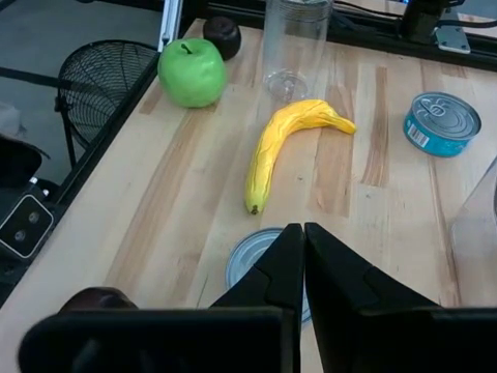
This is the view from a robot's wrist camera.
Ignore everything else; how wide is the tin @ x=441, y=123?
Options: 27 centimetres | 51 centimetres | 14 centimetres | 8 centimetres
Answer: 8 centimetres
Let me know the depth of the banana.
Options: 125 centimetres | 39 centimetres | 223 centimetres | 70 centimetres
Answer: 39 centimetres
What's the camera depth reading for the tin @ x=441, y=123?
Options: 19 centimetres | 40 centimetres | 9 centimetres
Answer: 40 centimetres
